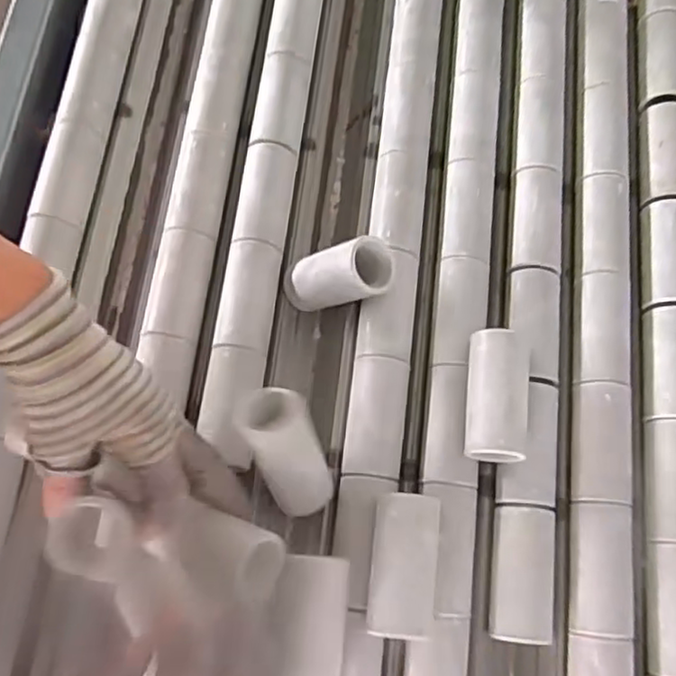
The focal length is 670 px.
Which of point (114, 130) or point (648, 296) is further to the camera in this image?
point (114, 130)

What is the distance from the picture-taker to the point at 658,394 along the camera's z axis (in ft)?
1.49

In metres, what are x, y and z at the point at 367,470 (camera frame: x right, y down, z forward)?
(0.020, 0.088, 0.445)

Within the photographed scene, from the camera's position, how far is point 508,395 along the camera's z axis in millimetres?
425

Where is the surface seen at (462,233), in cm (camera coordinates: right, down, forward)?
(9.4, -7.8, 50.2)

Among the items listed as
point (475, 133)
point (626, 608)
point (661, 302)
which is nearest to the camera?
point (626, 608)

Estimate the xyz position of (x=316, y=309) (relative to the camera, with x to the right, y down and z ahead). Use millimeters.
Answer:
(-15, -21, 511)

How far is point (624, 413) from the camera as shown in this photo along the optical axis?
444 mm

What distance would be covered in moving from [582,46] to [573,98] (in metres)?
0.05

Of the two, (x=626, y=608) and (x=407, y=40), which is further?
(x=407, y=40)

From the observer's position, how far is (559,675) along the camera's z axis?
41.5 cm

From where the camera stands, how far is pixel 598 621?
0.41 metres

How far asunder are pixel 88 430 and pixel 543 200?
35.3cm

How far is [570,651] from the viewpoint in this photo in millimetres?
408

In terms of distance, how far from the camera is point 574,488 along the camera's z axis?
17.30 inches

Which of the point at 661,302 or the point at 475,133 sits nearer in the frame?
the point at 661,302

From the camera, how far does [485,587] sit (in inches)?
17.30

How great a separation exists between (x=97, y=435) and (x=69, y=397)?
2.5cm

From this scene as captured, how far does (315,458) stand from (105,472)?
12.4 centimetres

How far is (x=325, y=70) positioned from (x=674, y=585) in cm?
50.2

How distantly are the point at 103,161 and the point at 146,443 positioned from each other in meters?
0.29

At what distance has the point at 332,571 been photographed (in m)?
0.40

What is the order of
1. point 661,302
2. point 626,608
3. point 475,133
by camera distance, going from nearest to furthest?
point 626,608 < point 661,302 < point 475,133
